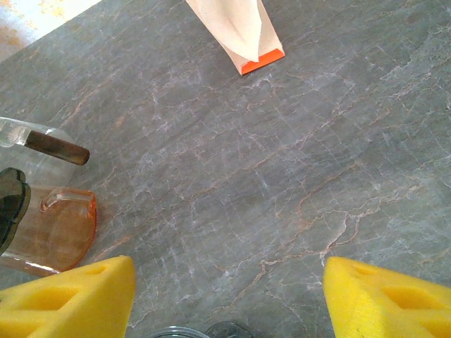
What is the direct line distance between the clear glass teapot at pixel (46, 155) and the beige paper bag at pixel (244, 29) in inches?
Approximately 13.9 inches.

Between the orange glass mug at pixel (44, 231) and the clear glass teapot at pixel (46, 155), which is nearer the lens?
The orange glass mug.

